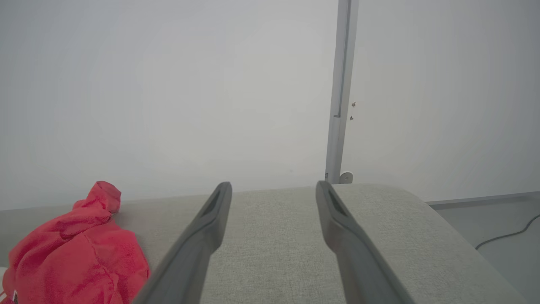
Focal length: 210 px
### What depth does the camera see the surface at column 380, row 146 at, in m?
Roughly 0.651 m.

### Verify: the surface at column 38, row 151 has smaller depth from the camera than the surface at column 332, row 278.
No.

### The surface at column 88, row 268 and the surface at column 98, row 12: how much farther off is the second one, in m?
0.177 m more distance.

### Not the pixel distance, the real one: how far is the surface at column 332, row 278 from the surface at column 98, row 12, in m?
Roughly 0.640 m.

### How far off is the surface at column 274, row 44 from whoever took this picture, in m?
I'd say 0.472 m.

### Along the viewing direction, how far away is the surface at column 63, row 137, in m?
About 0.506 m from the camera.

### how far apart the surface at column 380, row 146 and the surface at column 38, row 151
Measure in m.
Estimated: 0.960 m.

